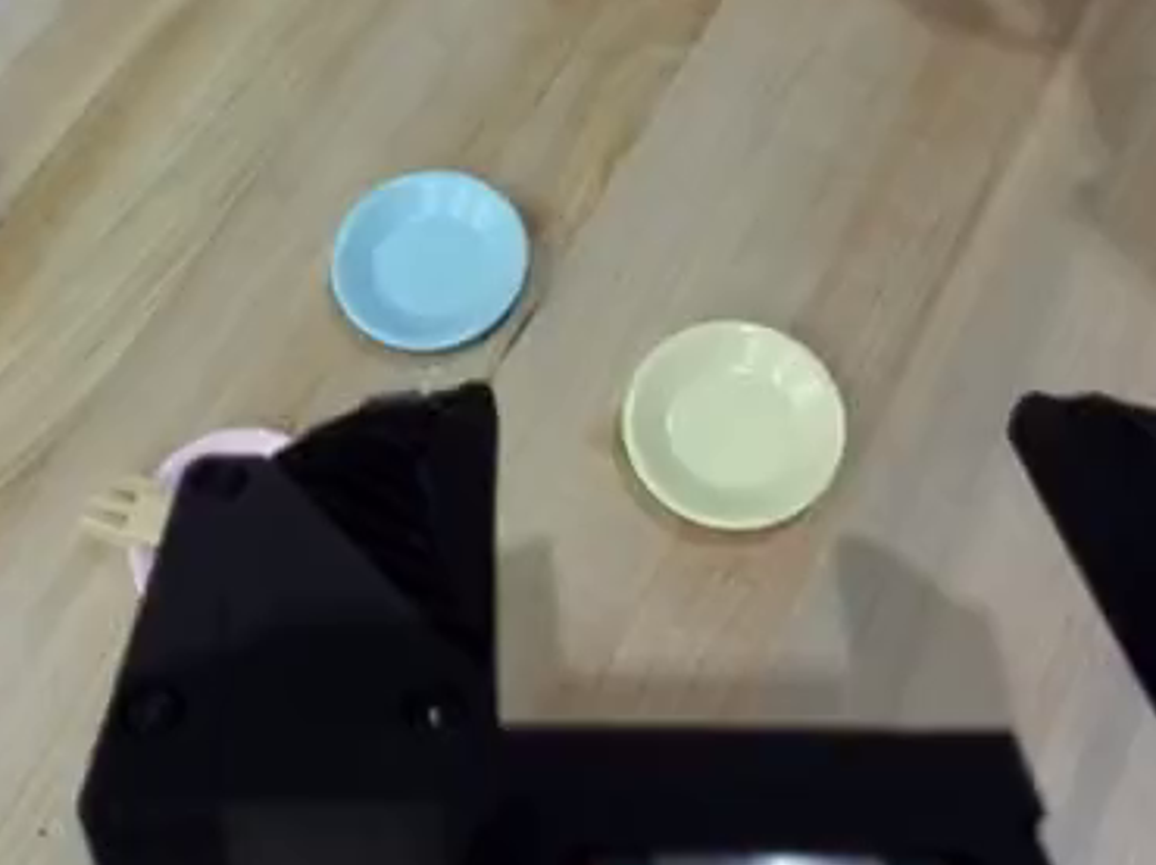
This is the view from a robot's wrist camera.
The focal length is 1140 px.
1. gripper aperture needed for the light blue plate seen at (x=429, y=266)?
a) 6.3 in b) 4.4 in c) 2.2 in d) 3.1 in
d
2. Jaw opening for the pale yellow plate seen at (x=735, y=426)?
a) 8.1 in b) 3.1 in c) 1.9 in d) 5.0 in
b
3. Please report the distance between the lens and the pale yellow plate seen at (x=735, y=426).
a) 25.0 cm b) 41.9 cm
b
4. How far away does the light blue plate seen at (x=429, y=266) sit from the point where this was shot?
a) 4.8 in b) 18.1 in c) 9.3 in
b
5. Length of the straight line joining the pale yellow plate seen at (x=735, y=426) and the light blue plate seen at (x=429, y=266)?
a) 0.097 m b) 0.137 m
b
